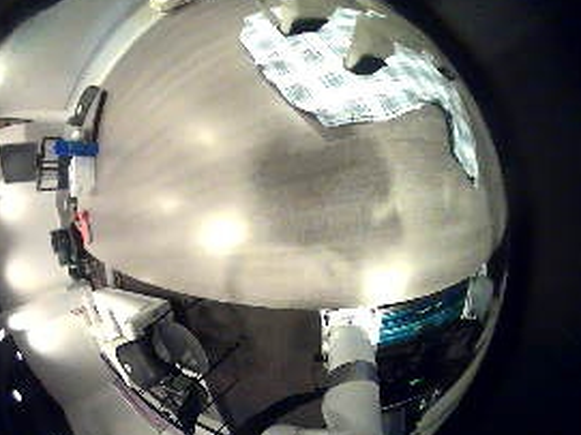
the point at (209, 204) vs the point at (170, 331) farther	The point at (170, 331)
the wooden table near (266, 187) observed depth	25.7 cm
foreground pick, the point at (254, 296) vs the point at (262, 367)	The point at (254, 296)
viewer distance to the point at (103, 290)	99.3 cm
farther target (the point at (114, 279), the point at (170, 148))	The point at (114, 279)
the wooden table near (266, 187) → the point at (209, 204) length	11.6 cm
